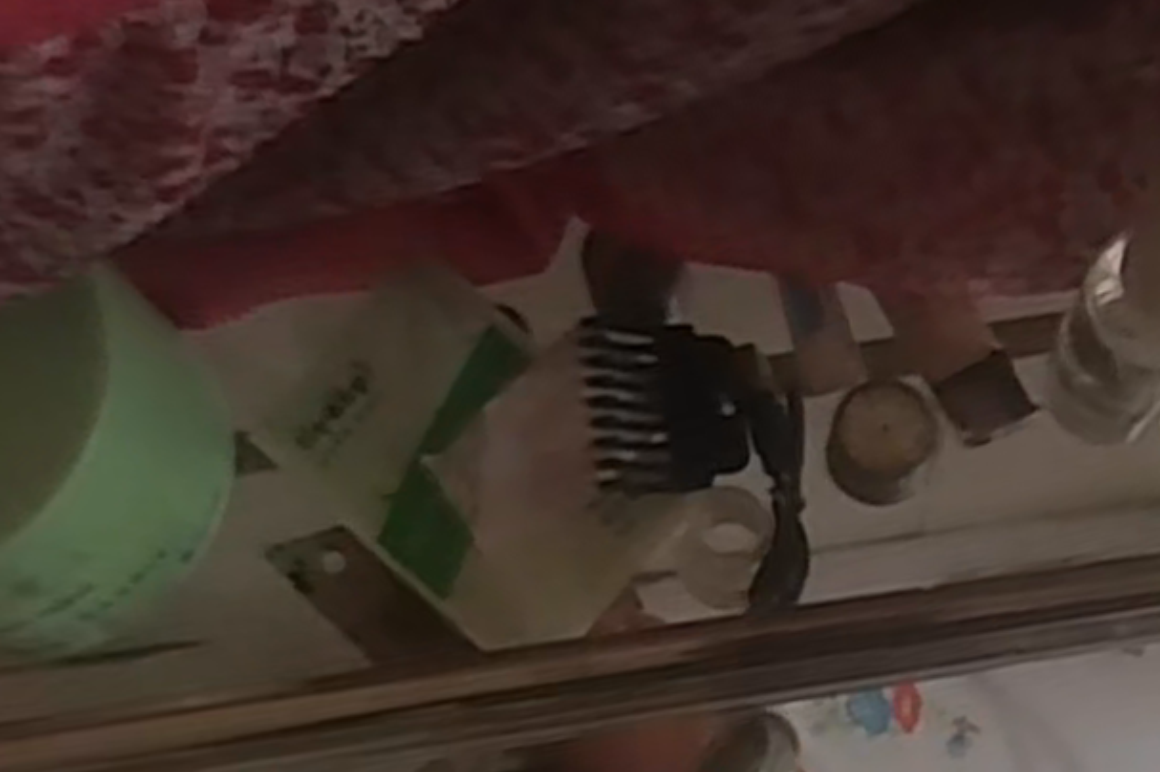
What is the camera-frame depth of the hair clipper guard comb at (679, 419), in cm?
31.9
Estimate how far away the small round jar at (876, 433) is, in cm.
31.1
